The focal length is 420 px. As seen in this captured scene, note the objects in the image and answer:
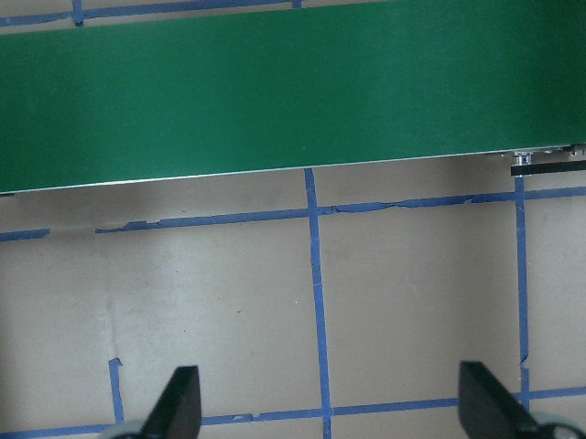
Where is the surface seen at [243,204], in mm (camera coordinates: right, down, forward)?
(-62, -17, 493)

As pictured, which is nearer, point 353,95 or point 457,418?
point 353,95

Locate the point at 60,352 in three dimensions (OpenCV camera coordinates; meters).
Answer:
(-0.283, 0.161, 0.506)

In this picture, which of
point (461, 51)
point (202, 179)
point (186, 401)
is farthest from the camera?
point (202, 179)

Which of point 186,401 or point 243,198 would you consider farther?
point 243,198

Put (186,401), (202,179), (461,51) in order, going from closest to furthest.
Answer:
1. (186,401)
2. (461,51)
3. (202,179)

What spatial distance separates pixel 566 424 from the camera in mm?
515

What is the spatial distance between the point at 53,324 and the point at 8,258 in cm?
9.3

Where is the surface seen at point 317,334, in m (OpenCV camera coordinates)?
(0.024, 0.138, 0.507)

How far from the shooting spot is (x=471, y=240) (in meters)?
0.499

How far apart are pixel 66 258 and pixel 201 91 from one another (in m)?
0.262

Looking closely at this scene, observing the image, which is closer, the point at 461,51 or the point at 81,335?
the point at 461,51

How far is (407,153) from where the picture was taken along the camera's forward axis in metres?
0.409

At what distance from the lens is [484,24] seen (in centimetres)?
40.5

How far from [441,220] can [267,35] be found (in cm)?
28.2

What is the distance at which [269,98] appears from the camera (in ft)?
1.339

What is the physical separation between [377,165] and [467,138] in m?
0.109

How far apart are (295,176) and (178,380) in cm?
37.4

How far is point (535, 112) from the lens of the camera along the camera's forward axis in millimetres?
410

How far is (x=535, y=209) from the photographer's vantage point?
497 millimetres

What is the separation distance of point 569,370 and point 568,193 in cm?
21.7

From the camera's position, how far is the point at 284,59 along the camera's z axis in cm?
40.7

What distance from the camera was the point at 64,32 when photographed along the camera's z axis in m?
0.405
